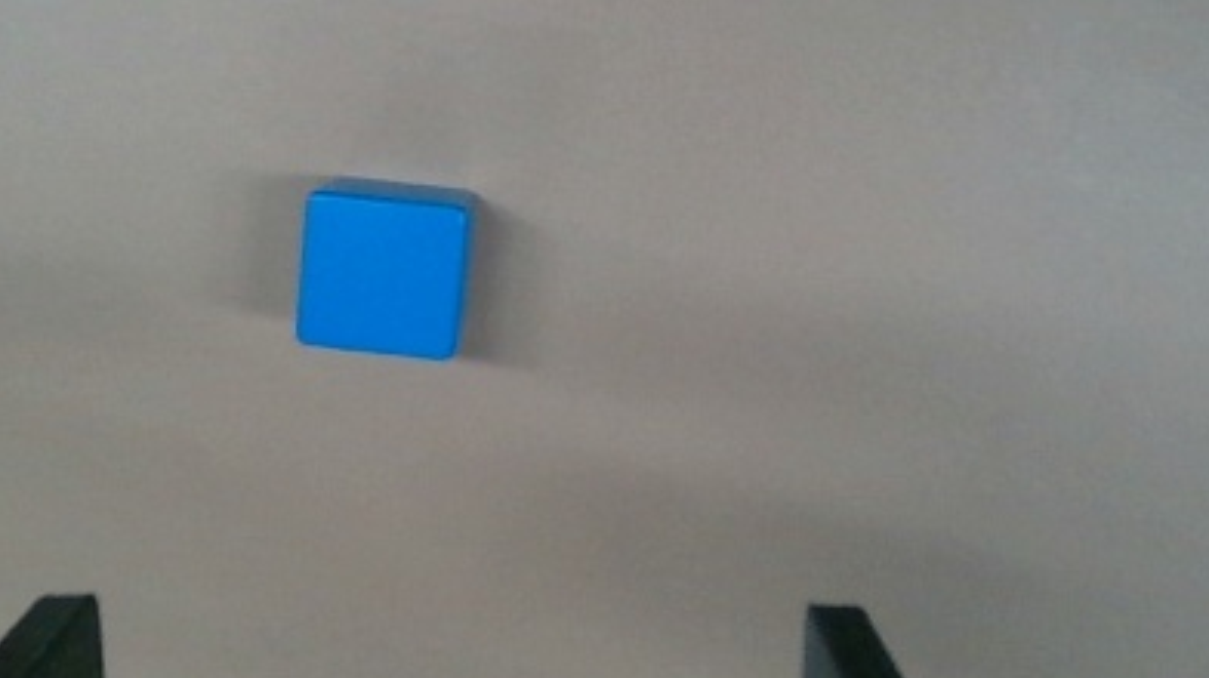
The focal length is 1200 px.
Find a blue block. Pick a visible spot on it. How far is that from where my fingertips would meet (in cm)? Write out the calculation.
Where the fingertips would meet: pixel (465, 633), depth ≈ 16.4 cm
Blue block: pixel (383, 288), depth ≈ 36.8 cm
Ahead = object depth - fingertip depth = 36.8 - 16.4 = 20.4 cm
Right of the fingertips ≈ -3.9 cm
Down from the fingertips ≈ -3.2 cm
Distance = sqrt(ahead^2 + right^2 + down^2) = sqrt(20.4^2 + (-3.9)^2 + (-3.2)^2) = 21.0 cm
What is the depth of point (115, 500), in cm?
42.7
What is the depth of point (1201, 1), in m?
0.410
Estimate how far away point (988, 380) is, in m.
0.424
